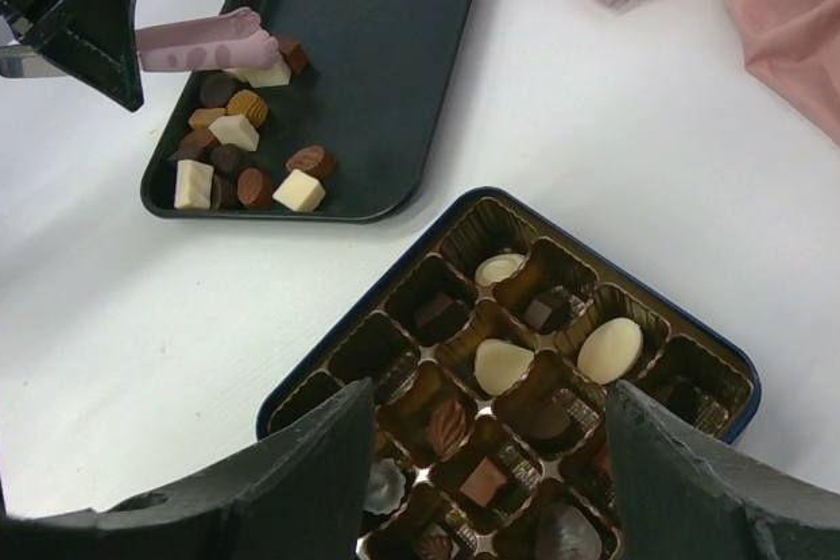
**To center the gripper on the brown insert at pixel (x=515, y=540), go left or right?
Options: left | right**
right

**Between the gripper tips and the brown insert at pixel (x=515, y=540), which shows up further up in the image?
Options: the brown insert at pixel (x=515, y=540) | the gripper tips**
the gripper tips

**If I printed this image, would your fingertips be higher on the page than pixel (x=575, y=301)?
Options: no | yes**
no

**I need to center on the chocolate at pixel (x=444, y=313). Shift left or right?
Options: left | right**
left

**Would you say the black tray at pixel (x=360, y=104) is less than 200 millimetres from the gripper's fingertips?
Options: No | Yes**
No

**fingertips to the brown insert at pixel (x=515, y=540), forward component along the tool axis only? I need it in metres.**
0.009 metres.

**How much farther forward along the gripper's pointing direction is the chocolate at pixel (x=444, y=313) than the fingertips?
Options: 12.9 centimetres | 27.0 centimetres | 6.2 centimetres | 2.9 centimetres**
12.9 centimetres

